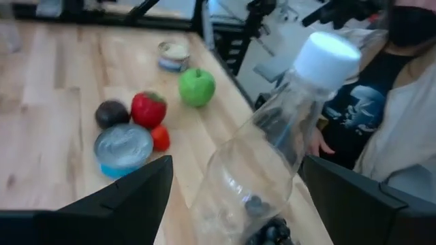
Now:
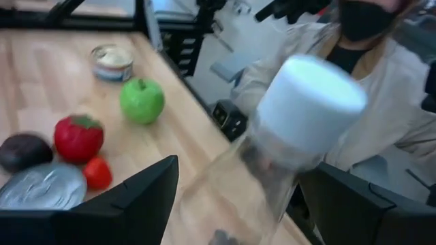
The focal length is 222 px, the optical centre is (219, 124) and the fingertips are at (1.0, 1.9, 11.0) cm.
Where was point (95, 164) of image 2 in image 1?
[159, 130]
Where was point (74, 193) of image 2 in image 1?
[144, 148]
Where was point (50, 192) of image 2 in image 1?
[129, 145]
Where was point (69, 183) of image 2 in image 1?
[141, 140]
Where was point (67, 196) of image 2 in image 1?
[139, 149]
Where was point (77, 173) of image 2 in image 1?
[147, 134]
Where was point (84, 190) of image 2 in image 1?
[151, 148]
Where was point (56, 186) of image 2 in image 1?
[132, 141]
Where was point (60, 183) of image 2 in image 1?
[135, 139]
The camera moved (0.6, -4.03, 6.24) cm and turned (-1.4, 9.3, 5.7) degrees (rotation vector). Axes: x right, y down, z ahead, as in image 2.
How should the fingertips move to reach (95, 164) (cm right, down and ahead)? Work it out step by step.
Same point in image 1: (159, 130)
Lens distortion: small
With the camera's turn undone = (159, 130) rotated by (1.4, -9.3, -5.7) degrees = (119, 133)
Parallax in y = 133 - 164 = -31 px
Pixels from centre = 133 - 124 = 9 px
Depth = (focal length · move down - pixels from centre · move ahead) / parallax = (222 · (-4.03) - 9 · 6.24) / (-31) = (-894.66 - 56.16) / (-31) = -950.82 / (-31) = 30.7 cm
Right of the camera ≈ -17.4 cm
Down from the camera ≈ 5.6 cm
From the fingertips = (right, down, depth) - fingertips = (-17.4, 5.6, 30.7) - (1.0, 1.9, 11.0) = (-18.4, 3.7, 19.7) cm
If I closed now, would that point be between the fingertips? no
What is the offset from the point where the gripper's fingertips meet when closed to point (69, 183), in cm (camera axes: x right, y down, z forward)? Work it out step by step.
Same point in image 1: (141, 140)
Lens distortion: small
With the camera's turn undone = (141, 140) rotated by (1.4, -9.3, -5.7) degrees = (100, 146)
Parallax in y = 146 - 183 = -37 px
Pixels from centre = 146 - 124 = 22 px
Depth = (focal length · move down - pixels from centre · move ahead) / parallax = (222 · (-4.03) - 22 · 6.24) / (-37) = (-894.66 - 137.28) / (-37) = -1031.94 / (-37) = 27.9 cm
Right of the camera ≈ -19.2 cm
Down from the camera ≈ 7.5 cm
From the fingertips = (right, down, depth) - fingertips = (-19.2, 7.5, 27.9) - (1.0, 1.9, 11.0) = (-20.2, 5.6, 16.9) cm
If I closed now, would that point be between the fingertips? no
